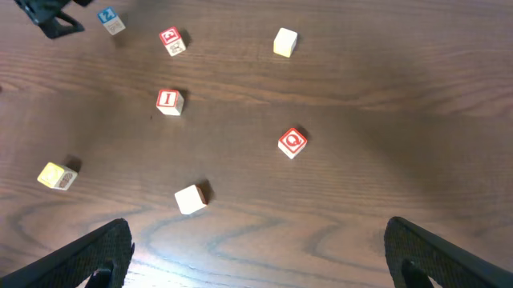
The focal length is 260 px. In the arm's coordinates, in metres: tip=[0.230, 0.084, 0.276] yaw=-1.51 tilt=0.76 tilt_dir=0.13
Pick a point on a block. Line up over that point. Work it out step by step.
Block: pixel (292, 141)
Going straight down, the gripper lands at: (268, 232)
Error right in the picture ≈ 0.037 m
Error up in the picture ≈ 0.125 m
Picture right, in the arm's axes = (cos(yaw), sin(yaw)) = (cos(-1.51), sin(-1.51)) = (0.061, -0.998)
Picture up, in the arm's axes = (-sin(yaw), cos(yaw)) = (0.998, 0.061)
Move = error right × picture right + error up × picture up = 0.037 × (0.061, -0.998) + 0.125 × (0.998, 0.061) = (0.127, -0.029) m
Target = tip + move = (0.230, 0.084) + (0.127, -0.029) = (0.357, 0.055) m
Distance to move = √(0.127² + (-0.029)²) = 0.130 m
Already lined up (within 0.02 m)? 0.130 ≥ 0.02, so no
